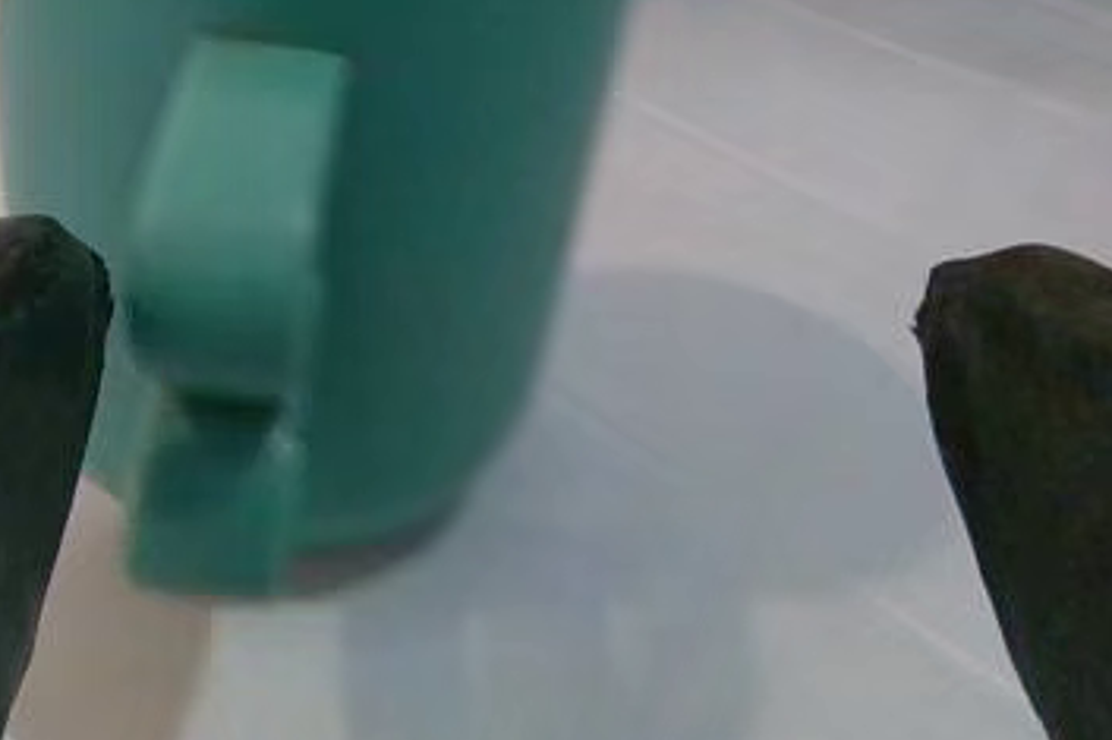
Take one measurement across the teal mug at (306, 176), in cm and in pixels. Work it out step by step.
True span: about 7.1 cm
Endpoints: (4, 176), (584, 176)
Span in the image = 584 - 4 = 580 px
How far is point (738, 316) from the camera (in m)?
0.254
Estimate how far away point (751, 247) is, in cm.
28.0
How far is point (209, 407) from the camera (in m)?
0.113
